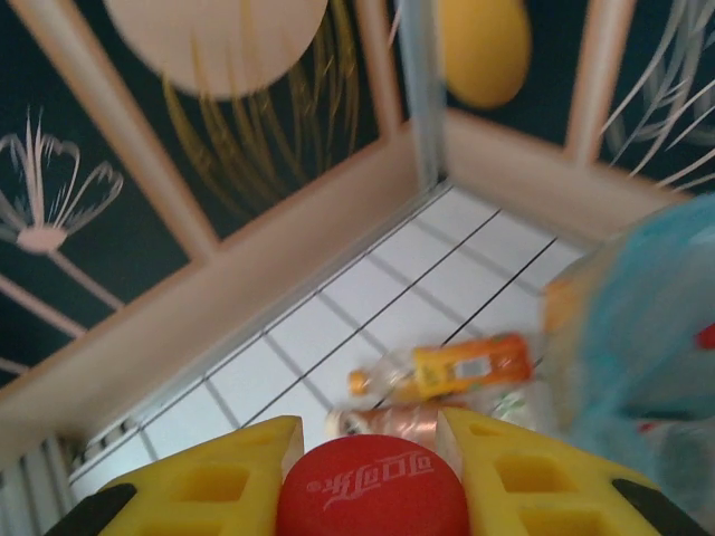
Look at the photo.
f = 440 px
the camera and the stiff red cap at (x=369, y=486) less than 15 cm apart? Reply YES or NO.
YES.
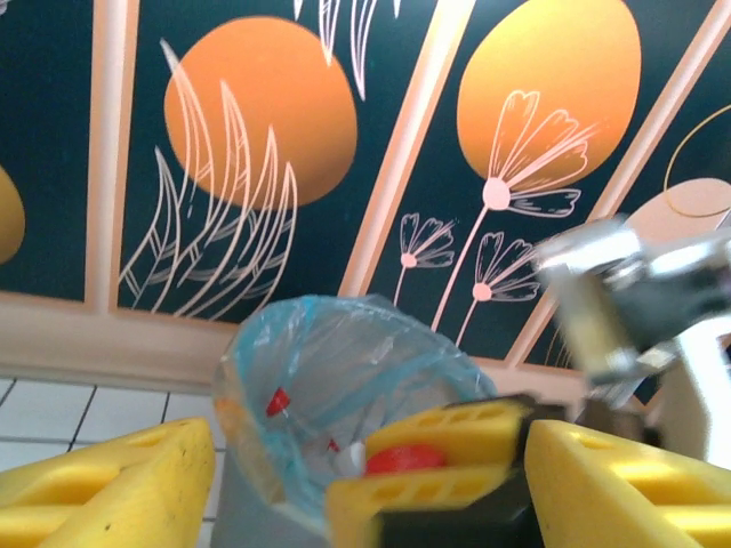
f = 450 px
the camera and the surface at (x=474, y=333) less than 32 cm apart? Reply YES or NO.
NO.
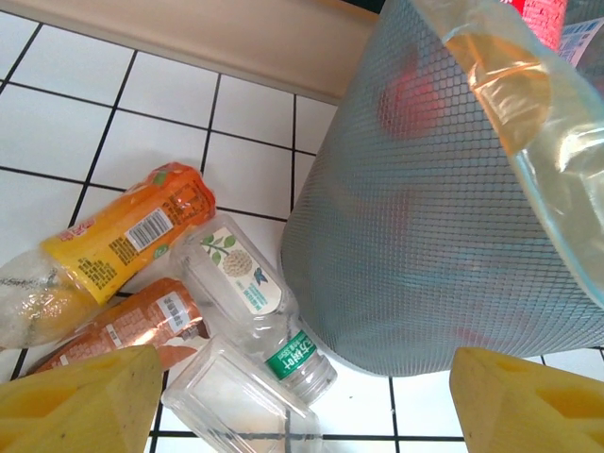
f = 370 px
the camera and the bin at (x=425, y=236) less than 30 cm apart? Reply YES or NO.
YES.
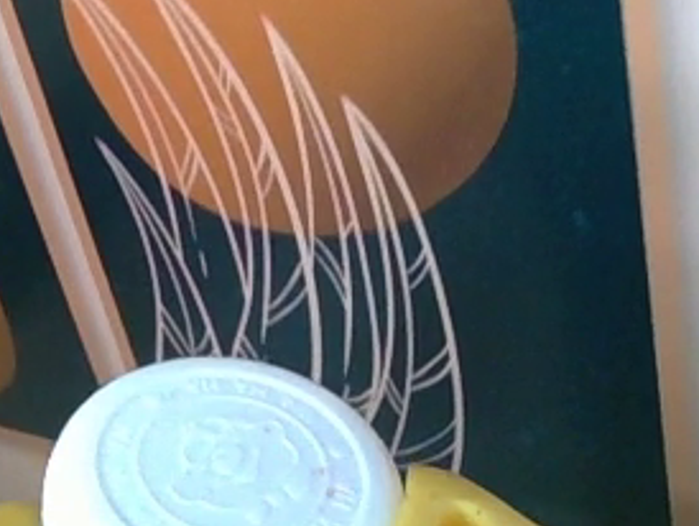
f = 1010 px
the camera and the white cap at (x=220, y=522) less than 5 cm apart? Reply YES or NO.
NO.
